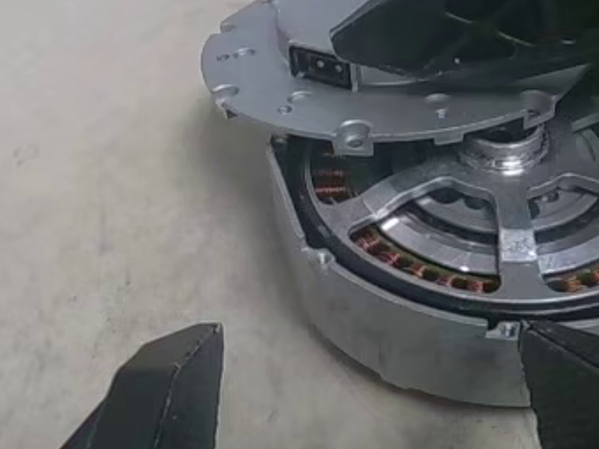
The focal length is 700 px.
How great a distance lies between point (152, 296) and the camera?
0.492 feet

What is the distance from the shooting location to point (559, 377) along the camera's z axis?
0.089m

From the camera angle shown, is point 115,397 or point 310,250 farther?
point 310,250

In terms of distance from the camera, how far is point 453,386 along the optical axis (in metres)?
0.120

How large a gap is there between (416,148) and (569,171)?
28 mm

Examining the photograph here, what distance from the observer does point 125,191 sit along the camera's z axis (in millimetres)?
177

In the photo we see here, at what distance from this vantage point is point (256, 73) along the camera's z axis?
0.148m

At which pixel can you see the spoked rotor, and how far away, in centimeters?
(506, 213), 12.2 centimeters

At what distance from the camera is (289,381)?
131mm

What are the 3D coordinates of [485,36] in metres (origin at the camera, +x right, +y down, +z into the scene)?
(0.030, -0.030, 0.115)

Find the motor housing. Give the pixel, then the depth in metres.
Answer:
(434, 353), 0.117 metres

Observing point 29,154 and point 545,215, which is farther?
point 29,154

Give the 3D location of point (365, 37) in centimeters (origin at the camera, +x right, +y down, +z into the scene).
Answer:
(1.1, -3.2, 12.3)

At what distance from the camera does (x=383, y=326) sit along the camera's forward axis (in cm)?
11.9

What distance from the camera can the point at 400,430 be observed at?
0.122 meters

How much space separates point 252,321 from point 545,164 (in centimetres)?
6.4

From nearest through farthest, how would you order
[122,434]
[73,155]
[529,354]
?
1. [122,434]
2. [529,354]
3. [73,155]

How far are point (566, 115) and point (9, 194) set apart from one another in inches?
5.30
